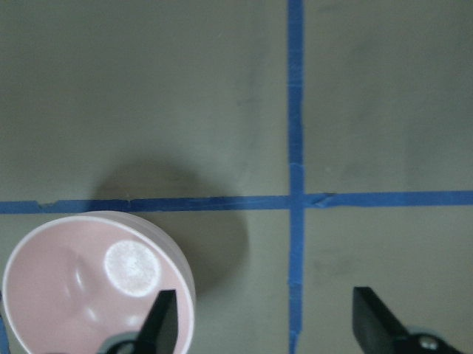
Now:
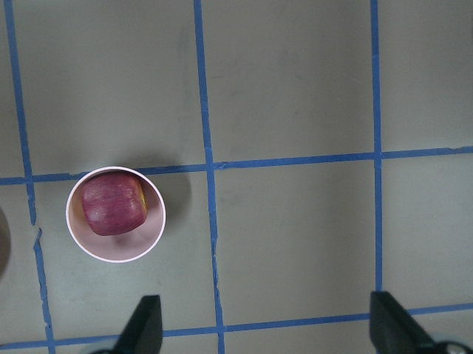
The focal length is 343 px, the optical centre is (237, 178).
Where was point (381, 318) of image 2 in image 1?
on the gripper
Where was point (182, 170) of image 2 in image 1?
[241, 206]
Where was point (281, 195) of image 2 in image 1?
[441, 264]
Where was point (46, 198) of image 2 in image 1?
[1, 240]
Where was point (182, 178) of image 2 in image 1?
[240, 219]
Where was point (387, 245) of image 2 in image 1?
out of view
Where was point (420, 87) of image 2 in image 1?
out of view
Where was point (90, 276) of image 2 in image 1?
out of view
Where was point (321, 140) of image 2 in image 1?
out of view
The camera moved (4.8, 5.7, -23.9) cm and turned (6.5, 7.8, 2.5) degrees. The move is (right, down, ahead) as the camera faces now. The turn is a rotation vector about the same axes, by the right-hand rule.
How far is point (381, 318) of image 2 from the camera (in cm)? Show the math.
In image 1: it moves with the camera, so can't triangulate
Depth by eye ≈ 13.4 cm
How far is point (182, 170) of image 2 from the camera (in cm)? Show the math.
In image 1: (241, 206)
Lens distortion: small
With the camera's turn undone = (241, 206) rotated by (-6.5, -7.8, -2.5) degrees = (196, 247)
Disparity in y = 247 - 170 = 77 px
Pixels from centre = 247 - 178 = 69 px
Depth = (focal length * move down - pixels from centre * move ahead) / disparity = (343 * 5.7 - 69 * (-23.9)) / 77 = (1955.1 - (-1649.1)) / 77 = 3604.2 / 77 = 46.8 cm
